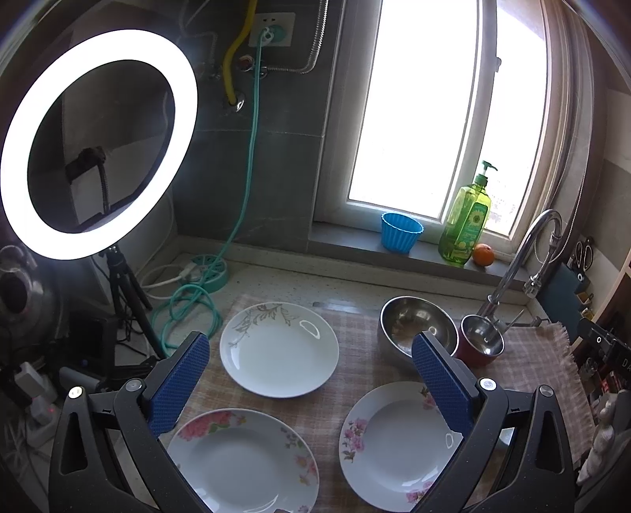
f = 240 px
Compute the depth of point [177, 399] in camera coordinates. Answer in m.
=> Looks like 0.070 metres.
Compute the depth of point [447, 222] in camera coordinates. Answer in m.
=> Looks like 0.571 metres.
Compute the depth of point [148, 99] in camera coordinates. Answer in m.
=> Looks like 0.266 metres.
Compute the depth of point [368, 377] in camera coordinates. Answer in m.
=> Looks like 0.341 metres.
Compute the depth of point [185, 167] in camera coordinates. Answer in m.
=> Looks like 0.484 metres.
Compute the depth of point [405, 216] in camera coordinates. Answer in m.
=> Looks like 0.605 metres.
